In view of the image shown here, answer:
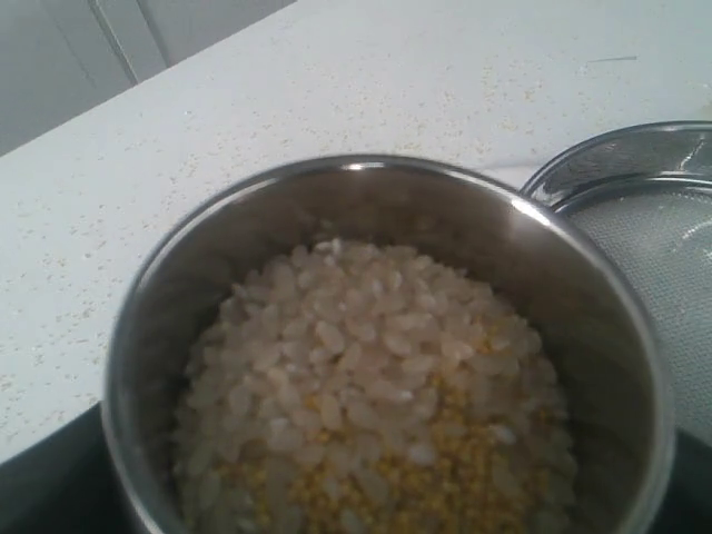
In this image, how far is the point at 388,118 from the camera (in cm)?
41.4

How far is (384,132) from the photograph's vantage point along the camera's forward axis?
0.41 meters

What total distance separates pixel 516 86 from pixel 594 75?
5.8 cm

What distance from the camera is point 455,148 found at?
0.39m

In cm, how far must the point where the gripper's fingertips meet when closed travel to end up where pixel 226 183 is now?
30.1

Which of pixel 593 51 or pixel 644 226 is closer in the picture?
pixel 644 226

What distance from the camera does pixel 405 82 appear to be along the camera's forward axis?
1.432ft

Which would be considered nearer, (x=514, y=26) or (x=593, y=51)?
(x=593, y=51)

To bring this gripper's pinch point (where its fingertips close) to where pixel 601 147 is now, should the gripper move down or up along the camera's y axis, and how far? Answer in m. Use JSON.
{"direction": "up", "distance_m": 0.085}

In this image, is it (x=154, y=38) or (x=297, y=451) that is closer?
(x=297, y=451)

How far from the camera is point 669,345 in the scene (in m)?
0.28

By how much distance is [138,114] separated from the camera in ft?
1.50

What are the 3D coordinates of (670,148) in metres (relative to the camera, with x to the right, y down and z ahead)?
(0.182, -0.054, 0.319)

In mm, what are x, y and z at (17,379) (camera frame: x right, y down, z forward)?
(-195, 79, 319)

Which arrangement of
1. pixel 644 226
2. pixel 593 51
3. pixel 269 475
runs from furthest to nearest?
pixel 593 51 > pixel 644 226 > pixel 269 475

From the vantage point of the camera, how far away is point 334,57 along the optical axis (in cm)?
47.1

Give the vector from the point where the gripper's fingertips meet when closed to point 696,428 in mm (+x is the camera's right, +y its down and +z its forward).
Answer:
(152, 52, 129)

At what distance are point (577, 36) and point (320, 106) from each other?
0.21 meters

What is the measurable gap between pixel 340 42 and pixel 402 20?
0.06m

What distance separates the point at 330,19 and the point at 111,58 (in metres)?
0.53

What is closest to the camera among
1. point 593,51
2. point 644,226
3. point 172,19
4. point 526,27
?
point 644,226

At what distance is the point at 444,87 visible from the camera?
1.398 feet

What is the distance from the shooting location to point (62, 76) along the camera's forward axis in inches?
33.46

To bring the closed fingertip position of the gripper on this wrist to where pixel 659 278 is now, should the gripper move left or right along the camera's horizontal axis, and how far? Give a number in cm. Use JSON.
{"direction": "right", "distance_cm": 16.3}

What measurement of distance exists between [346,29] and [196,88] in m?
0.14

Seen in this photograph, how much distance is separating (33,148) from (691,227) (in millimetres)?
472

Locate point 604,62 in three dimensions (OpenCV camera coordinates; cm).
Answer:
(19.0, -13.7, 42.1)
